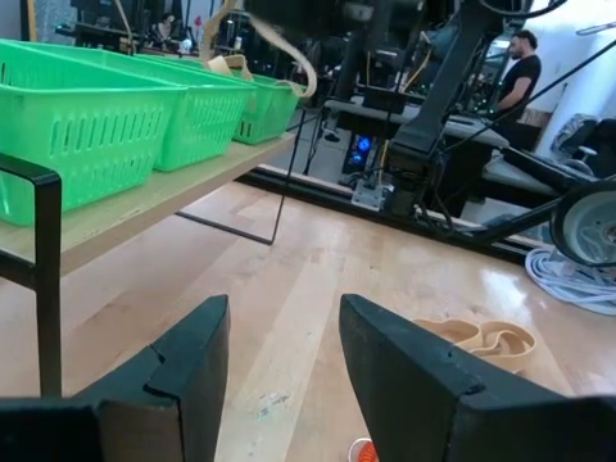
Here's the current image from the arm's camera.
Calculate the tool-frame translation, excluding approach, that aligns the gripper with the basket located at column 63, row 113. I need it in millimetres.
left 79 mm, up 46 mm

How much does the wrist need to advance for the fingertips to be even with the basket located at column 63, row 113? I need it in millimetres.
62 mm

